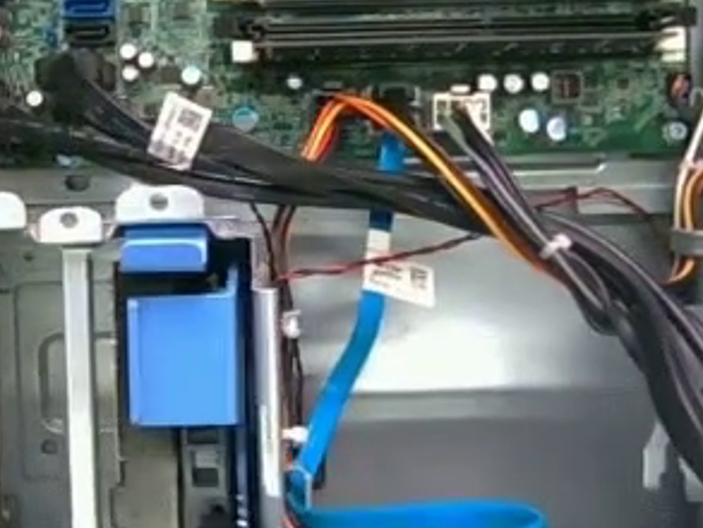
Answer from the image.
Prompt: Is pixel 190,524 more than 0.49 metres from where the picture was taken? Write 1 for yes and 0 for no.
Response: 0

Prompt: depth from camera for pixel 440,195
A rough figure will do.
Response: From the viewpoint of this photo, pixel 440,195 is 0.29 metres away.

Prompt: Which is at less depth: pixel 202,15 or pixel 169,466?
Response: Checking pixel 202,15 against pixel 169,466, the one with less depth is pixel 169,466.

